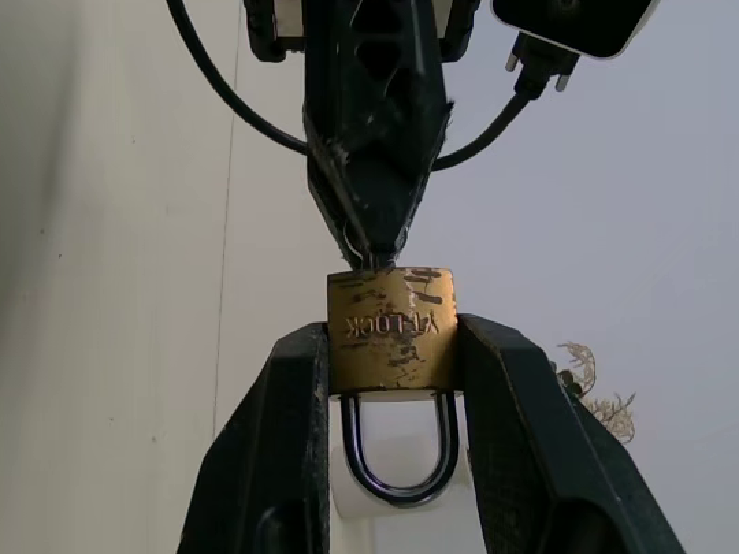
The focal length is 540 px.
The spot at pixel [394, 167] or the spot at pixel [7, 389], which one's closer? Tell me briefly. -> The spot at pixel [394, 167], by the look of it.
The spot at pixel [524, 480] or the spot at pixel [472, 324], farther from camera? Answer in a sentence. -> My answer is the spot at pixel [472, 324].
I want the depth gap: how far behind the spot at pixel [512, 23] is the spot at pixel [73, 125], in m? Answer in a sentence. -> My estimate is 0.103 m.
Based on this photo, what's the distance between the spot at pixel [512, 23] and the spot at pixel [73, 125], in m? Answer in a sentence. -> The distance is about 0.210 m.
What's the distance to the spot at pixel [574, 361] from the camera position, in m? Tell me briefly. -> Estimated at 0.643 m.
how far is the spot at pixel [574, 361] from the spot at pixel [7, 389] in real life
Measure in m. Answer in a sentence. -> It comes to 0.591 m.
